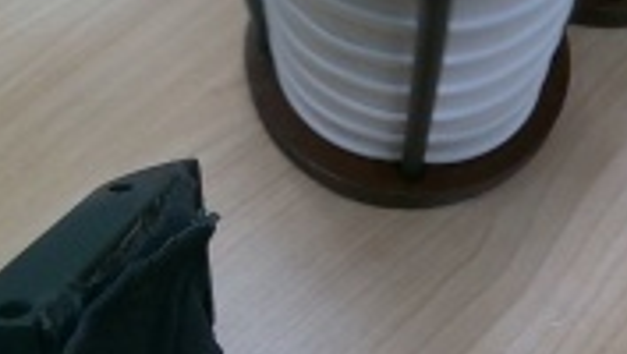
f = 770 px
depth of the spot at pixel (416, 214):
0.238 meters
viewer distance to the spot at pixel (423, 327):
0.222 meters
farther from camera (the spot at pixel (129, 235) vs the spot at pixel (572, 132)):
the spot at pixel (572, 132)
the spot at pixel (246, 203) z-depth:
0.243 meters
viewer distance to the spot at pixel (593, 93):
0.254 meters
